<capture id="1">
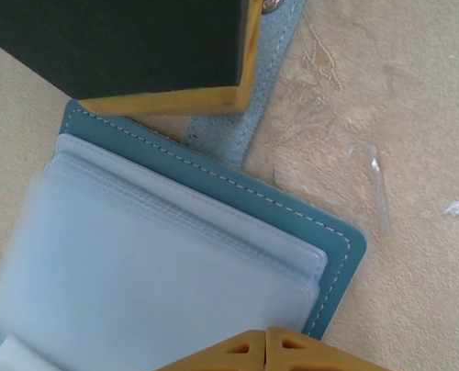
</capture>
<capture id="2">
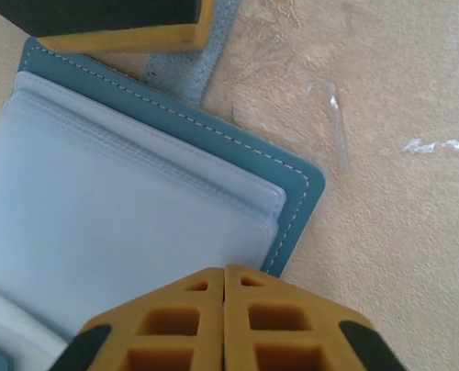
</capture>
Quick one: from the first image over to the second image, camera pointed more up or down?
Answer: down
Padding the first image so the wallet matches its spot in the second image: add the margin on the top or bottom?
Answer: bottom
